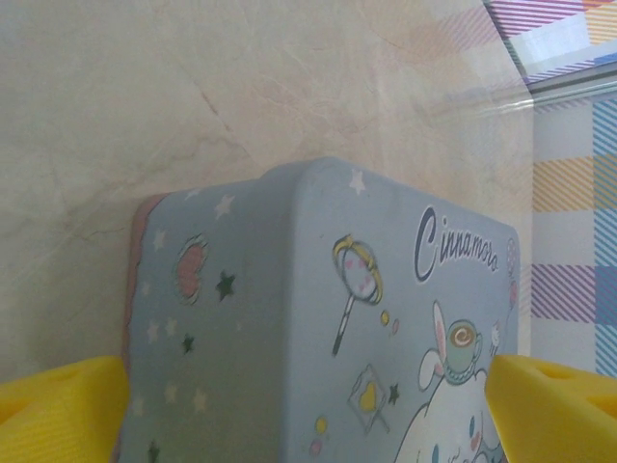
Prompt: How far is the surface at (445, 333) from me, looking through this camera? Answer in inches. Answer in a sentence.
Response: The surface at (445, 333) has a depth from the camera of 4.8 in.

Prompt: How far is the surface at (512, 315) from me, looking through this camera? Answer in inches. Answer in a sentence.
Response: The surface at (512, 315) has a depth from the camera of 7.3 in.

Prompt: How far is the surface at (462, 356) from me, looking through this camera? Answer in inches. Answer in a sentence.
Response: The surface at (462, 356) has a depth from the camera of 5.3 in.

Prompt: How far is the surface at (486, 89) from me, looking through this camera? Answer in inches. Answer in a sentence.
Response: The surface at (486, 89) has a depth from the camera of 16.4 in.

